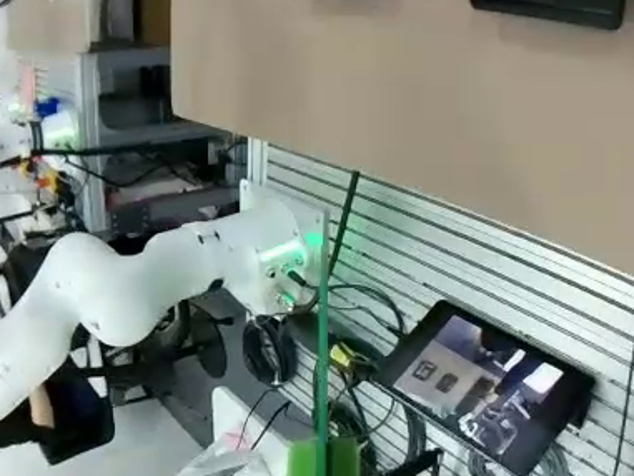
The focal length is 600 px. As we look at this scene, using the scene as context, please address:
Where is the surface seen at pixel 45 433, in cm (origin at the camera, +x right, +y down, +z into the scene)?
(-115.7, 80.2, 225.1)

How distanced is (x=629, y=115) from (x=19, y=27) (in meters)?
2.50

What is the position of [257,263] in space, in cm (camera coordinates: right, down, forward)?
(-9.6, 4.1, 95.3)

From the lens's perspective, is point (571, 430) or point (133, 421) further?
point (133, 421)

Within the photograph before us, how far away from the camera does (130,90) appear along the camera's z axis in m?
2.51

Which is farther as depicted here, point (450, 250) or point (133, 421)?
point (133, 421)

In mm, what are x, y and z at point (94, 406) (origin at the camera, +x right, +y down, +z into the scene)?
(-991, 728, 2435)

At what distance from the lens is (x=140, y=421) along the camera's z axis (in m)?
3.28

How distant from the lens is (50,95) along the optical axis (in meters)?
2.02

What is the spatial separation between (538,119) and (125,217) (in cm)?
177.0

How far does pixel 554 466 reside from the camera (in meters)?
0.68

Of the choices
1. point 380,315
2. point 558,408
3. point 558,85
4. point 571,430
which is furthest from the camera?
point 380,315

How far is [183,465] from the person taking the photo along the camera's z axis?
3087 millimetres

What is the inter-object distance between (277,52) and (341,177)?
9.37 inches

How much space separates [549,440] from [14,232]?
2590 mm

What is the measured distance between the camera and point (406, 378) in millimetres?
720

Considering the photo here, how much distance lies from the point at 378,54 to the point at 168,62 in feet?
4.87

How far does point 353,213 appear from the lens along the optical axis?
903mm

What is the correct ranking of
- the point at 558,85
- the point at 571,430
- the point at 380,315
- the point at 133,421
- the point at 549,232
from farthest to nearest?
the point at 133,421, the point at 380,315, the point at 571,430, the point at 549,232, the point at 558,85

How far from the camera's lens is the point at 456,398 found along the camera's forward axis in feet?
2.21

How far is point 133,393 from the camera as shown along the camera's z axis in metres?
3.44

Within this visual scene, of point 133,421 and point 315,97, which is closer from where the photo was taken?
point 315,97

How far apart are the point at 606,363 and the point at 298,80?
1.620 ft
